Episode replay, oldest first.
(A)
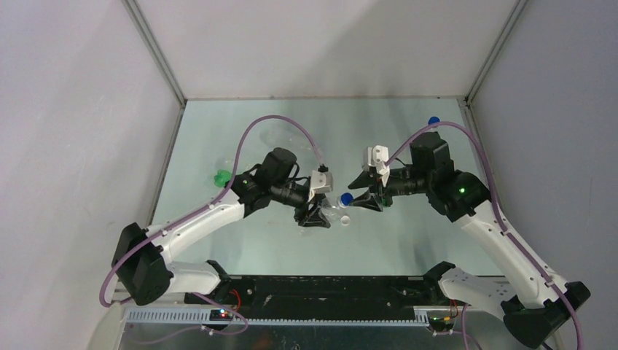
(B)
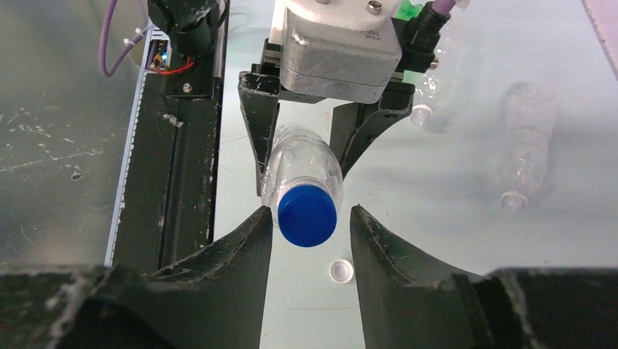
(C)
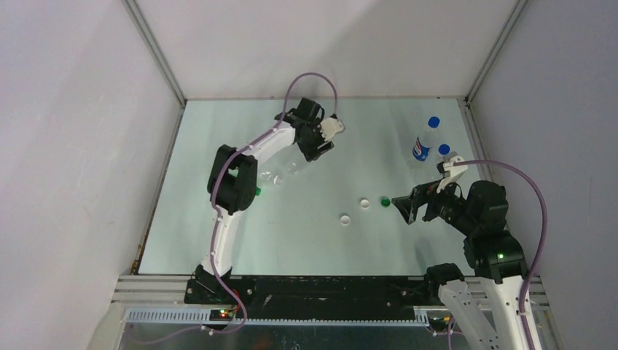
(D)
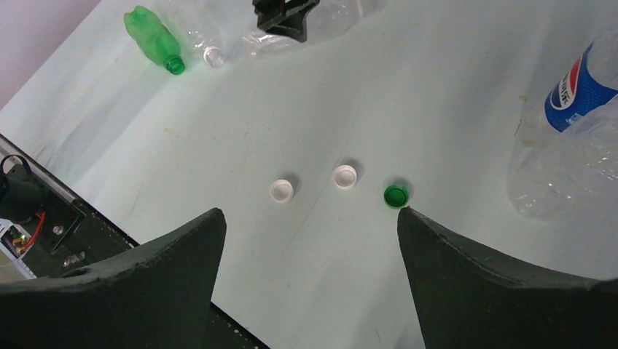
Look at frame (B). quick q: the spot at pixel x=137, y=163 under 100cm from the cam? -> yes
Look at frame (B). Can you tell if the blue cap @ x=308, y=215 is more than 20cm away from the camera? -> no
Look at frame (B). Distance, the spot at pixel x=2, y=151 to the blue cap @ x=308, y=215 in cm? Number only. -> 52.4
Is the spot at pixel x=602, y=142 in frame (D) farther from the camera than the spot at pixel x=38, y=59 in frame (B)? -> no
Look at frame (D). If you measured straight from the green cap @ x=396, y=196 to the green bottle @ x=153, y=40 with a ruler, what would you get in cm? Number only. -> 47.4
